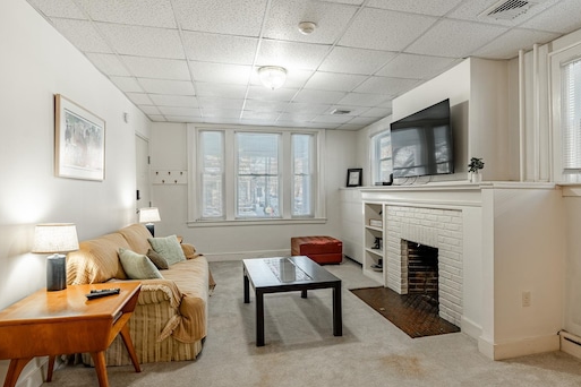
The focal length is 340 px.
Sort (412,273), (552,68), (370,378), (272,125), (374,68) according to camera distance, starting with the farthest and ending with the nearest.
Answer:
(272,125) > (412,273) > (374,68) > (552,68) > (370,378)

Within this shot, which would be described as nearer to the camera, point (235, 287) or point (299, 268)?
point (299, 268)

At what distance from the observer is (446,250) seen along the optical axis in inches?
128

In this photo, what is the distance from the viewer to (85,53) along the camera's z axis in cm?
311

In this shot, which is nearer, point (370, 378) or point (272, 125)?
point (370, 378)

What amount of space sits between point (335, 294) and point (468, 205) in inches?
54.1

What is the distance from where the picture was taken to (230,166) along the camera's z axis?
630 cm

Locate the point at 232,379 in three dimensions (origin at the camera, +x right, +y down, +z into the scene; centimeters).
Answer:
(-38, 124, 228)

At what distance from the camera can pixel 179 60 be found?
3.25m

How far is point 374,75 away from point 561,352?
9.72 ft

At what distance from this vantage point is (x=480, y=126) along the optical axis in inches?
124

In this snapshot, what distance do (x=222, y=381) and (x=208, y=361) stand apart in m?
0.32

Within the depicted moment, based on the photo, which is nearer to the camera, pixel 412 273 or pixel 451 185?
pixel 451 185

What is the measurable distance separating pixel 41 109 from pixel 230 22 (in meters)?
1.43

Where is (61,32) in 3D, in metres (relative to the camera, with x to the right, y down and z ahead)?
(-1.74, -1.23, 2.71)

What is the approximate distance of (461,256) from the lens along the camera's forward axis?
302cm

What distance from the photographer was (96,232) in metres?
3.47

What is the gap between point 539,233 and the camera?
2556 mm

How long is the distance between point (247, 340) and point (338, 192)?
4.27 meters

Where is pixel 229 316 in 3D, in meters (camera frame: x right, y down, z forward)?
(-0.61, 1.23, 3.45)

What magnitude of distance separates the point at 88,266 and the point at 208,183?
3806mm

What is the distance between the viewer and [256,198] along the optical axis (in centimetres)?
649

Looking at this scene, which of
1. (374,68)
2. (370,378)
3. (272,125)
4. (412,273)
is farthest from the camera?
(272,125)
